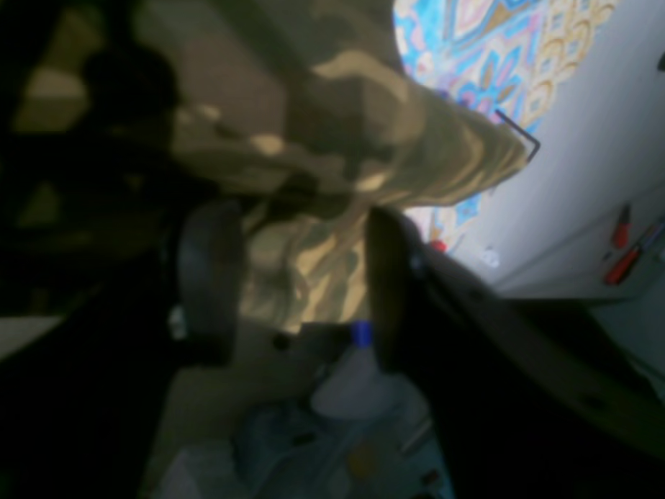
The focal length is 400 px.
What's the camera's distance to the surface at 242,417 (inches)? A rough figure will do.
62 inches
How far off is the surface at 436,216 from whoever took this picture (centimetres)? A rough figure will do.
30 centimetres
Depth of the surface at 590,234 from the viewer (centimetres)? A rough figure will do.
61 centimetres
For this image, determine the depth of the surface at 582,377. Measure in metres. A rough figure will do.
0.06 metres
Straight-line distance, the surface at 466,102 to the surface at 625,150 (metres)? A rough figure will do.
0.37 metres
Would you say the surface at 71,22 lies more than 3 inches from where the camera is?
yes
